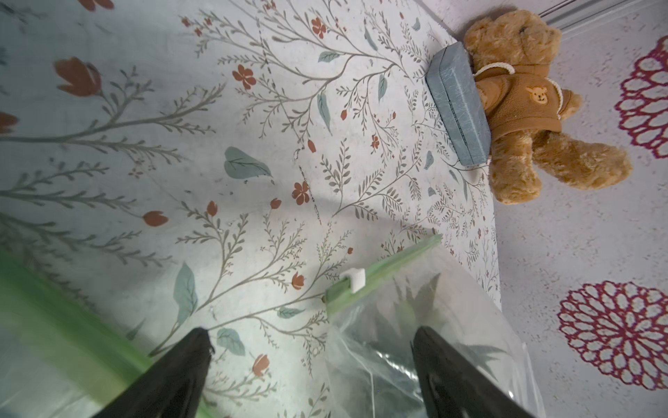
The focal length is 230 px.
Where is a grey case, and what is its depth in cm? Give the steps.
Location: (451, 82)
Opposite edges: (441, 50), (475, 164)
Size in pixels = sqrt((475 - 441)**2 + (164 - 50)**2) = 119 px
Actual size ~ 16.2 cm
Depth = focal length * actual size / size in pixels = 230 * 16.2 / 119 = 31.3 cm
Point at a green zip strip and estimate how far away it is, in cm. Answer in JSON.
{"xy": [339, 298], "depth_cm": 17.9}
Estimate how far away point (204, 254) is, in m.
0.13
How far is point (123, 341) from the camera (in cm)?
10.5
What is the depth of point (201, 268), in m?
0.13
